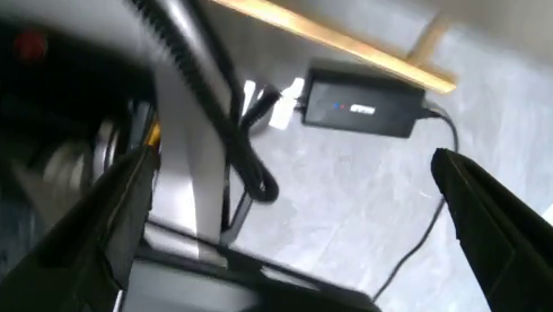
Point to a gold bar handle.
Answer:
(327, 37)

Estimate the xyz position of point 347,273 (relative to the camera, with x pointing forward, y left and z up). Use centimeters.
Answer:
(90.7, -17.3, -28.8)

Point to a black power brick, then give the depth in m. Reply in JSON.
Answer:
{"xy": [362, 106], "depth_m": 0.666}

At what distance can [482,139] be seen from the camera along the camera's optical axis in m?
0.746

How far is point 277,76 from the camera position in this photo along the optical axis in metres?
0.664

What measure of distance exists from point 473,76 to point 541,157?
0.836 ft

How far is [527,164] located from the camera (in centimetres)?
77.5

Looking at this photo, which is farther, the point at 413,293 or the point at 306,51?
the point at 413,293

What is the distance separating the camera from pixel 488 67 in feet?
2.226

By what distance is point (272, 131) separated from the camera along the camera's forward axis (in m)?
0.727

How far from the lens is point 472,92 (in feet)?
2.285

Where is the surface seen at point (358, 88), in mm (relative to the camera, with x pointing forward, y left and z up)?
(646, -141, 116)

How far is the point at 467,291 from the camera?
3.083ft

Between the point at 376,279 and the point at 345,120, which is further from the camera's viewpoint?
the point at 376,279

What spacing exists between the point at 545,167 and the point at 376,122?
40.2 centimetres

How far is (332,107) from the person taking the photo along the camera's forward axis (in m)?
0.665

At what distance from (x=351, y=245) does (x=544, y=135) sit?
1.496 ft

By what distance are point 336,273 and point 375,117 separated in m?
0.427
